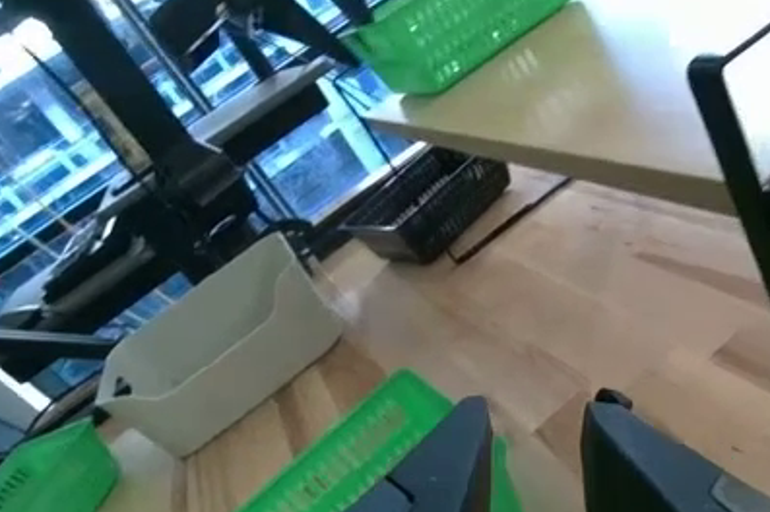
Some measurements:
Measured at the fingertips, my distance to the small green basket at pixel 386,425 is 25.6 centimeters.
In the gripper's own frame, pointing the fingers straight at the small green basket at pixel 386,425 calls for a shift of 6.2 centimeters left and 12.7 centimeters down.
